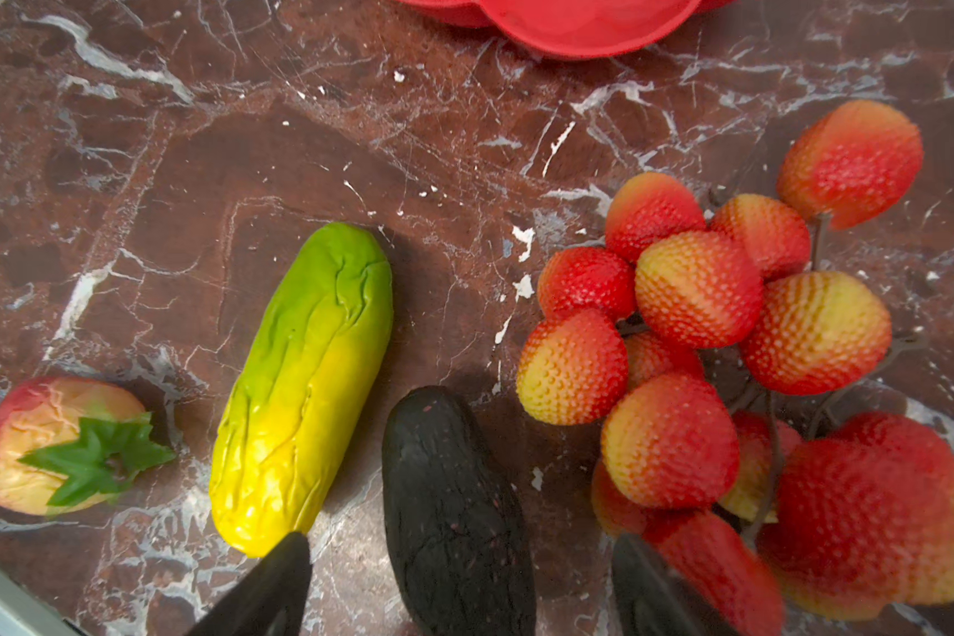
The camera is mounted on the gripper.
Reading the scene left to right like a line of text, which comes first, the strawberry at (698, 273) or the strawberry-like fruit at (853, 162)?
The strawberry
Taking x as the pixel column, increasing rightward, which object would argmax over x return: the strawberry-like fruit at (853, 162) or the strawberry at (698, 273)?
The strawberry-like fruit
